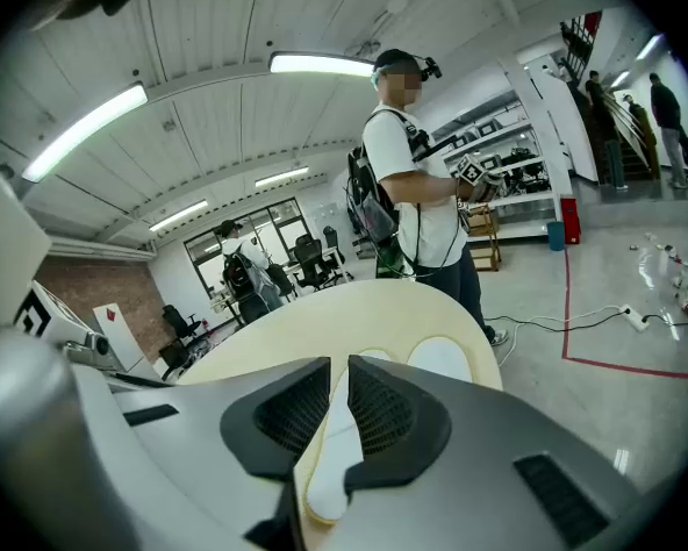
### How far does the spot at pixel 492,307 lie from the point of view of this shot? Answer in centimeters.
118.4 cm

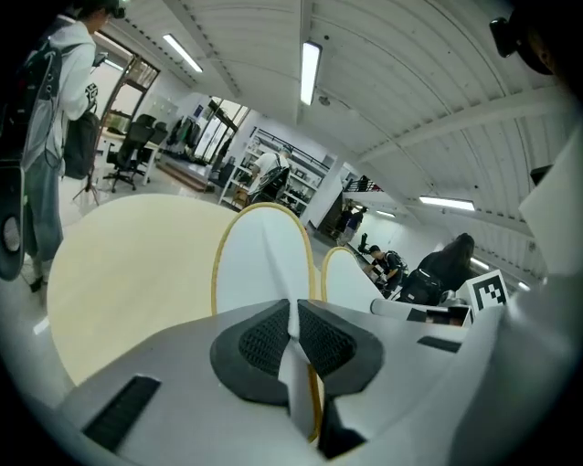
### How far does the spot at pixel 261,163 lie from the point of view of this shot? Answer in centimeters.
176.2 cm

